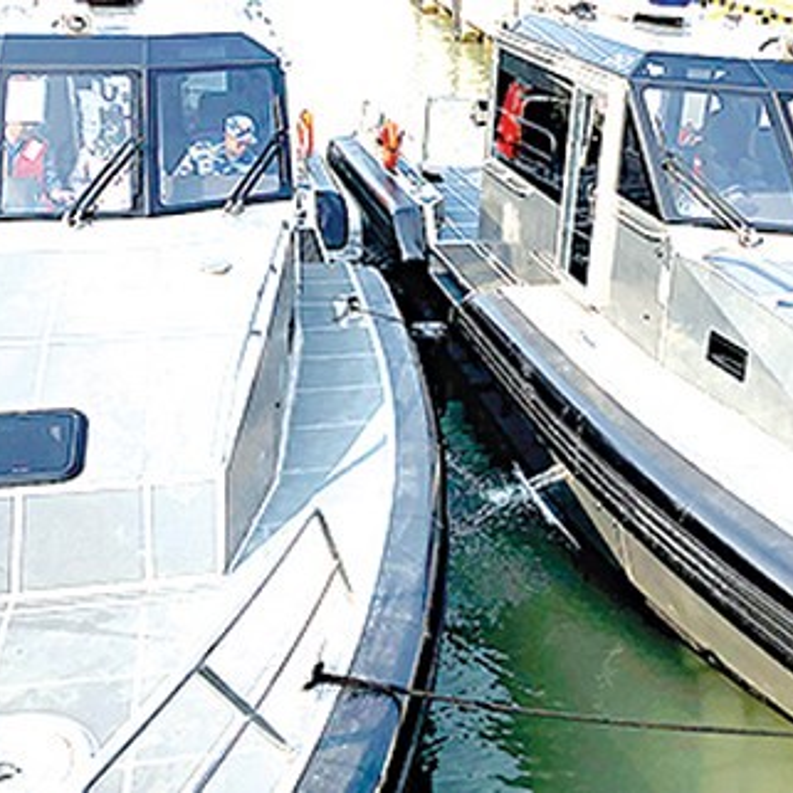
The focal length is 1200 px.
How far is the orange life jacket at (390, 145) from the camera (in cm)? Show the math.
Edges: (393, 120), (385, 168)
Physical size ~ 35.8 cm
Size in pixels = sqrt((393 - 385)**2 + (168 - 120)**2) = 49 px
Distance from the camera = focal length * physical size / size in pixels = 1200 * 35.8 / 49 = 876.7 cm
